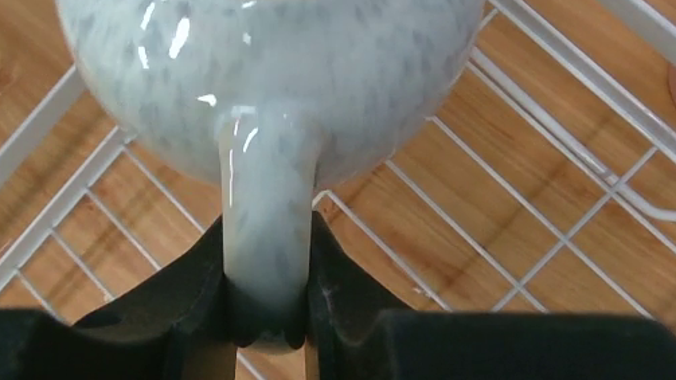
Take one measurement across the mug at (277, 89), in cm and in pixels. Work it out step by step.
Real size ~ 7.1 cm
Edges: (90, 89), (449, 89)
Size in pixels = 449 - 90 = 359 px
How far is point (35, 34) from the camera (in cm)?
30.2
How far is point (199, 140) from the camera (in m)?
0.097
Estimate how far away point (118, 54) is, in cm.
9.4
